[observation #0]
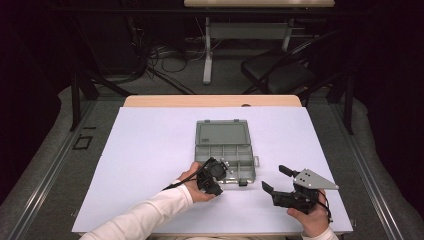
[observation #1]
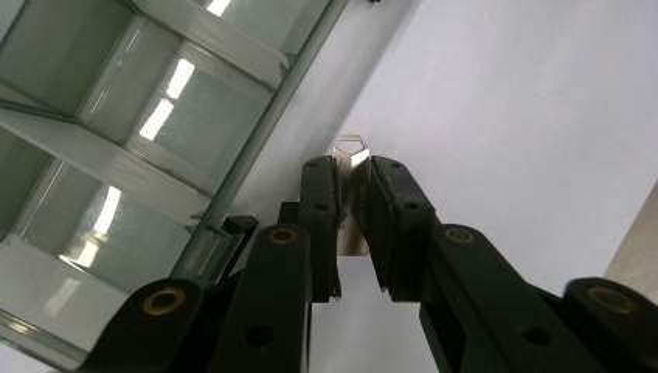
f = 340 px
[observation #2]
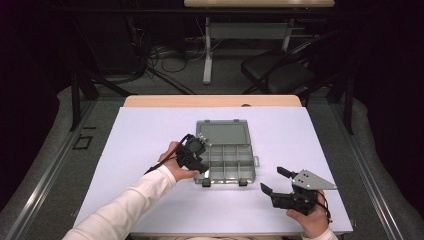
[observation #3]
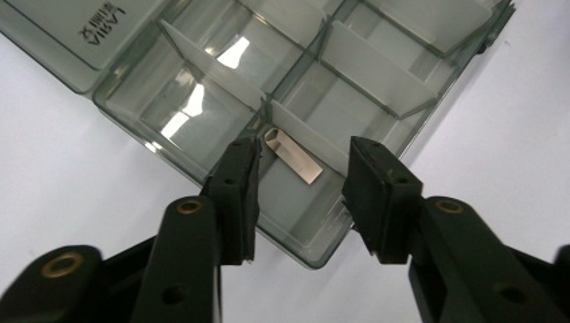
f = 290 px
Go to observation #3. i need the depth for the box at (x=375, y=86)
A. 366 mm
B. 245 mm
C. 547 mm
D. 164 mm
D. 164 mm
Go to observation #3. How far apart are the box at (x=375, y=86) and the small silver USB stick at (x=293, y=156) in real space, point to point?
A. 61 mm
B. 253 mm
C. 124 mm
A. 61 mm
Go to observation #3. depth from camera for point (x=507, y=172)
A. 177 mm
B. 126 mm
A. 177 mm
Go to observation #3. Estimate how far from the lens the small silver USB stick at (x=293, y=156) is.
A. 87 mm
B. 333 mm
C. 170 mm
C. 170 mm
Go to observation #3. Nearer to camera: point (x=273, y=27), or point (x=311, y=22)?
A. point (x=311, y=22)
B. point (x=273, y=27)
A. point (x=311, y=22)
